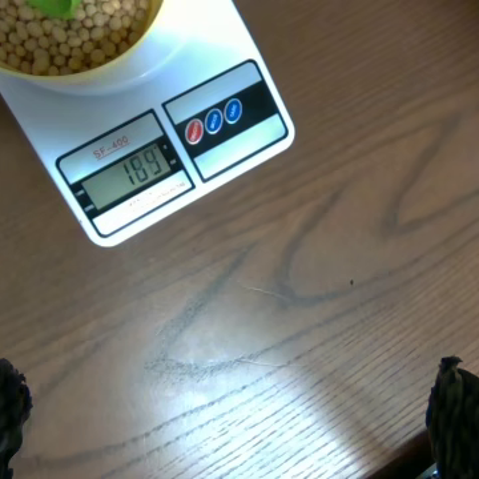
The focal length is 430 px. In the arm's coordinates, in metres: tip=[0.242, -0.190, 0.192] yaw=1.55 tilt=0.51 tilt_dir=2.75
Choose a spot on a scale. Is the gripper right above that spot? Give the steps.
Scale: at (141, 147)
Spot straight below the gripper: (170, 294)
Offset right in the picture: about -0.020 m
Offset up in the picture: about 0.094 m
Picture right, in the arm's axes = (cos(yaw), sin(yaw)) = (cos(1.55), sin(1.55)) = (0.021, 1.000)
Picture up, in the arm's axes = (-sin(yaw), cos(yaw)) = (-1.000, 0.021)
Move = offset right * picture right + offset up * picture up = -0.020 * (0.021, 1.000) + 0.094 * (-1.000, 0.021) = (-0.094, -0.018) m
Target = tip + move = (0.242, -0.190) + (-0.094, -0.018) = (0.148, -0.208) m
Length of the move = sqrt((-0.094)^2 + (-0.018)^2) = 0.096 m
Lined up (within 0.02 m)? 0.096 >= 0.02, so no
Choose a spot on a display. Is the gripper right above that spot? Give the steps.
Display: at (136, 172)
Spot straight below the gripper: (170, 294)
Offset right in the picture: about -0.023 m
Offset up in the picture: about 0.079 m
Picture right, in the arm's axes = (cos(yaw), sin(yaw)) = (cos(1.55), sin(1.55)) = (0.021, 1.000)
Picture up, in the arm's axes = (-sin(yaw), cos(yaw)) = (-1.000, 0.021)
Move = offset right * picture right + offset up * picture up = -0.023 * (0.021, 1.000) + 0.079 * (-1.000, 0.021) = (-0.079, -0.021) m
Target = tip + move = (0.242, -0.190) + (-0.079, -0.021) = (0.163, -0.211) m
Length of the move = sqrt((-0.079)^2 + (-0.021)^2) = 0.082 m
Lined up (within 0.02 m)? 0.082 >= 0.02, so no
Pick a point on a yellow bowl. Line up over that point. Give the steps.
Yellow bowl: at (76, 85)
Spot straight below the gripper: (170, 294)
Offset right in the picture: about -0.057 m
Offset up in the picture: about 0.122 m
Picture right, in the arm's axes = (cos(yaw), sin(yaw)) = (cos(1.55), sin(1.55)) = (0.021, 1.000)
Picture up, in the arm's axes = (-sin(yaw), cos(yaw)) = (-1.000, 0.021)
Move = offset right * picture right + offset up * picture up = -0.057 * (0.021, 1.000) + 0.122 * (-1.000, 0.021) = (-0.123, -0.054) m
Target = tip + move = (0.242, -0.190) + (-0.123, -0.054) = (0.119, -0.244) m
Length of the move = sqrt((-0.123)^2 + (-0.054)^2) = 0.134 m
Lined up before the move (within 0.02 m)? 0.134 >= 0.02, so no
